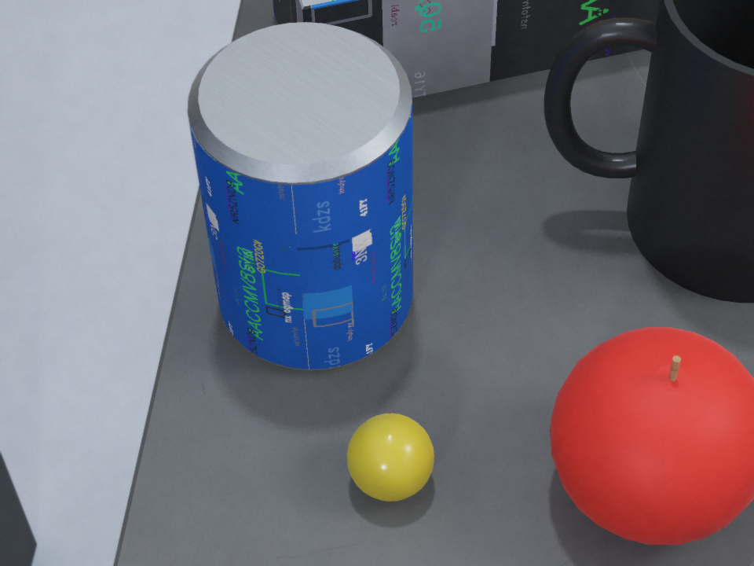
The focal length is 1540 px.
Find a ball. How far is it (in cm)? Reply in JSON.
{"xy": [390, 457], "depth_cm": 51.3}
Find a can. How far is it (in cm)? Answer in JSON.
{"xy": [307, 192], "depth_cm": 48.8}
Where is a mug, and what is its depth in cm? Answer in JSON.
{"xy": [679, 140], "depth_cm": 54.0}
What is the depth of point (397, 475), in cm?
51.4
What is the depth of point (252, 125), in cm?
49.5
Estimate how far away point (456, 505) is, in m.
0.533
